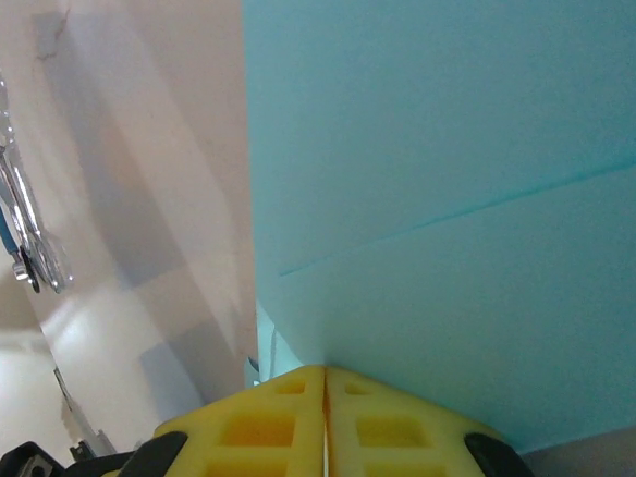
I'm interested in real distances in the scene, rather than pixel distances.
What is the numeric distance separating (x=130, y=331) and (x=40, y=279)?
20.8 centimetres

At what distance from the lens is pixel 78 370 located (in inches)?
17.88

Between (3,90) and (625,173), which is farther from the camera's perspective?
(3,90)

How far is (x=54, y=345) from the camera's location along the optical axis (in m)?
0.538

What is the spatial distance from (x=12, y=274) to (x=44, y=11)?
0.570m

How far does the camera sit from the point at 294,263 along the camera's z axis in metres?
0.084

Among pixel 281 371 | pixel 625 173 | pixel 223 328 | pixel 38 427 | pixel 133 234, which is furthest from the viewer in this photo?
pixel 38 427

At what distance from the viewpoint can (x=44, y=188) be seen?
0.844 ft

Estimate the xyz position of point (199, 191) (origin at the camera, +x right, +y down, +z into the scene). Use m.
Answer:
(-0.030, -0.012, 0.109)

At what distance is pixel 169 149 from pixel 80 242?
0.154m

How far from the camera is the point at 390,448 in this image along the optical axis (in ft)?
0.199

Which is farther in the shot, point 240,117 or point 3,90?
point 3,90

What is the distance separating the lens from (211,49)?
3.32 inches

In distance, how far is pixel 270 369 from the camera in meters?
0.108

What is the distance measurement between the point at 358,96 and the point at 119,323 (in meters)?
0.220

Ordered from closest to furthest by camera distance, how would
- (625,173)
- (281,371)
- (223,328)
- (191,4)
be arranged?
(625,173)
(191,4)
(281,371)
(223,328)

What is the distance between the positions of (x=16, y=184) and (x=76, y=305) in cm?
9.9

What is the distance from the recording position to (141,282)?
0.578 feet

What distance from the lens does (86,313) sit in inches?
11.84

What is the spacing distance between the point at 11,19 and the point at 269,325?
186 mm

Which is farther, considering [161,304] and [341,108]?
[161,304]

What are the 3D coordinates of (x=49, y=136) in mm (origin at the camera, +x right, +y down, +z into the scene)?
(-129, -49, 204)

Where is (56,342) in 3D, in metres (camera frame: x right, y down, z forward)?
(-0.315, 0.125, 0.515)
